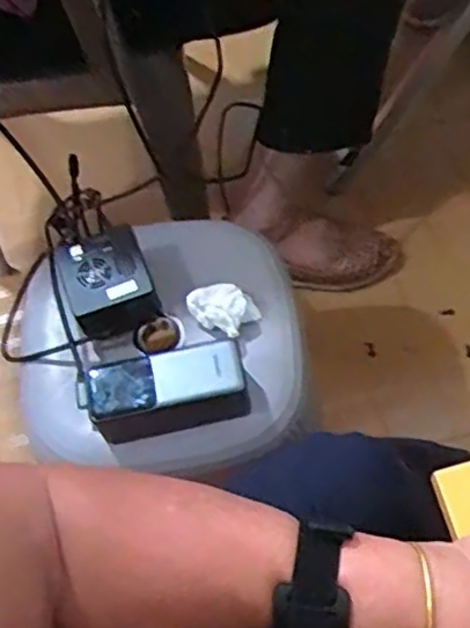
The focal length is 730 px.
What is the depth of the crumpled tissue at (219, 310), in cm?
65.8
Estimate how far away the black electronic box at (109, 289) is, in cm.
65.9
